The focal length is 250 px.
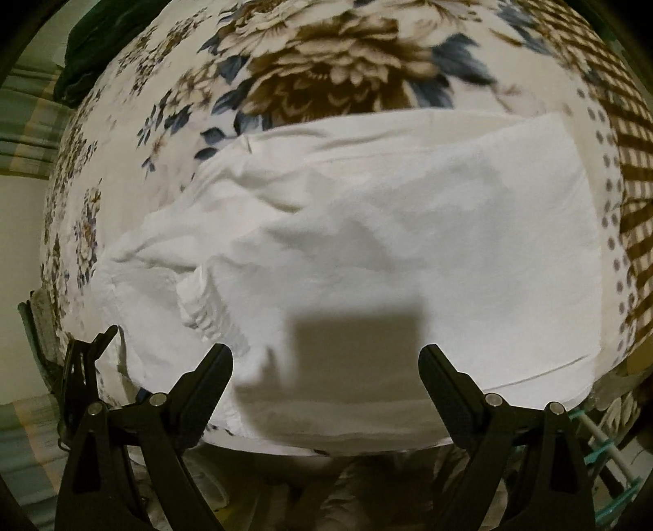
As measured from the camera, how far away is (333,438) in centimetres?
18.0

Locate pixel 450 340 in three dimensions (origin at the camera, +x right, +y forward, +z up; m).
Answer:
(0.082, 0.146, -0.041)

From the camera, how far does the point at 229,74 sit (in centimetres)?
19.3

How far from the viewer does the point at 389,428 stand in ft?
0.53

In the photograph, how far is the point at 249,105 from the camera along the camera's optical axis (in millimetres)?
186

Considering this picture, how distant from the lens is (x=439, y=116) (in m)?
0.14

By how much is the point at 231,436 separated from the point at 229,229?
246 millimetres

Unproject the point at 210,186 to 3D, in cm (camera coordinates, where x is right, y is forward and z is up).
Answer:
(-9.2, 17.8, 7.3)

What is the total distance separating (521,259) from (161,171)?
0.35m

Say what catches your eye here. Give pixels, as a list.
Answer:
- pants [408,245]

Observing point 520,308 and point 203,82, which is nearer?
point 520,308

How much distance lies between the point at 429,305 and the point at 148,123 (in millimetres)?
418

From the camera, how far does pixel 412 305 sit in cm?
15.2

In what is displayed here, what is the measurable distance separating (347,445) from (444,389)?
14.9 centimetres

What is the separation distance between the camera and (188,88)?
0.21 meters

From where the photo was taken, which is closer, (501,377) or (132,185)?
(501,377)

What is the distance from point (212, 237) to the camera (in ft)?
0.60
